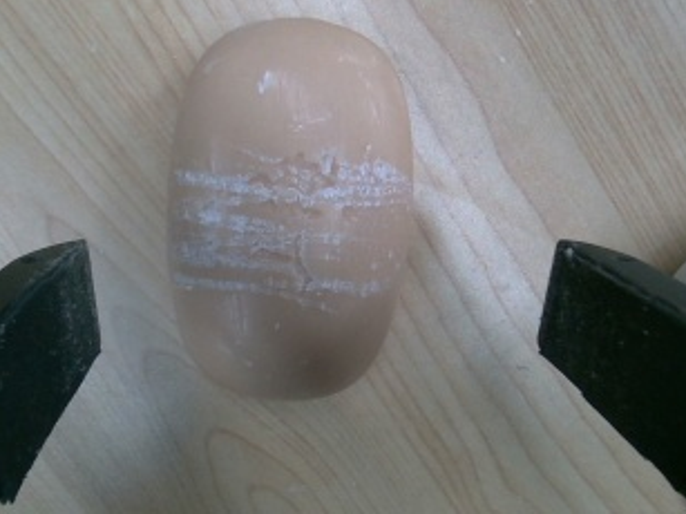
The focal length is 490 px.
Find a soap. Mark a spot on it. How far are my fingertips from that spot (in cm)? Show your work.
Where the fingertips would meet: pixel (330, 273), depth ~ 11.2 cm
Soap: pixel (291, 195), depth ~ 10.6 cm
Ahead = object depth - fingertip depth = 10.6 - 11.2 = -0.6 cm
Right of the fingertips ~ -0.9 cm
Down from the fingertips ~ -1.7 cm
Total distance = sqrt(ahead**2 + right**2 + down**2) = sqrt((-0.6)**2 + (-0.9)**2 + (-1.7)**2) = 2.0 cm
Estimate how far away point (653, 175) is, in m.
0.131
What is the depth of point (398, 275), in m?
0.117
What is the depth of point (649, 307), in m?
0.069
